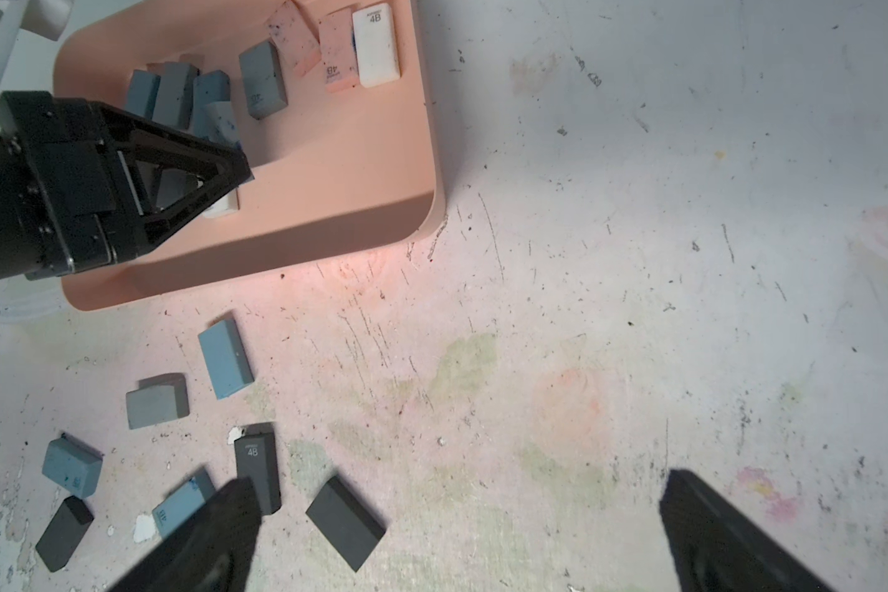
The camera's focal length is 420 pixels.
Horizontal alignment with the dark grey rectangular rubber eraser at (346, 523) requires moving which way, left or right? Left.
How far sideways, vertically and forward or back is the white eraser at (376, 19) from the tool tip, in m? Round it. Left 0.05 m / up 0.09 m / forward 0.24 m.
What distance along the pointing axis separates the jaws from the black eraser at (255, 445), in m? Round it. 0.13 m.
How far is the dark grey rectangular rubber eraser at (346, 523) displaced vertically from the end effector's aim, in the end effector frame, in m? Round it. Down 0.16 m.
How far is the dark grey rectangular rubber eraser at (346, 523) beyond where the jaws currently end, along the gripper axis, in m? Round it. 0.09 m.
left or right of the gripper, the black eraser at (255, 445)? Left.
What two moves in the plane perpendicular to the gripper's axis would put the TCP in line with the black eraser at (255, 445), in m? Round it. Left 0.13 m / down 0.14 m.
